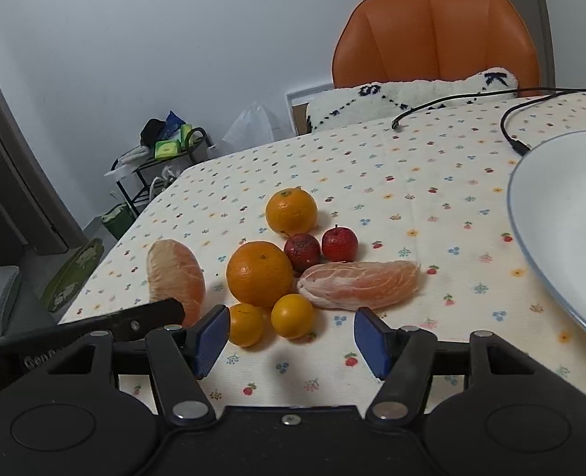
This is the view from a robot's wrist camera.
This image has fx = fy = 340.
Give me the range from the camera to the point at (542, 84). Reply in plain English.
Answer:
Relative to the camera, the point at (542, 84) sits at a depth of 1.20 metres.
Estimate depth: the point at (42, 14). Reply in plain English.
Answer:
From the look of it, the point at (42, 14) is 1.37 metres from the camera.
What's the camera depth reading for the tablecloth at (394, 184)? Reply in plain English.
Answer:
The distance from the camera to the tablecloth at (394, 184) is 0.27 metres.
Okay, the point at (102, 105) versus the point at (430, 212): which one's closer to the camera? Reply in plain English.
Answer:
Of the point at (102, 105) and the point at (430, 212), the one in front from the camera's view is the point at (430, 212).
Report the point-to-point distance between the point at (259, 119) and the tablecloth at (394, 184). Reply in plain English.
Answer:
Straight-line distance, the point at (259, 119) to the tablecloth at (394, 184): 1.29 metres.
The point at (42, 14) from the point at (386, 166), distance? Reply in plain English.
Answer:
Straight-line distance, the point at (42, 14) to the point at (386, 166): 2.44 metres.
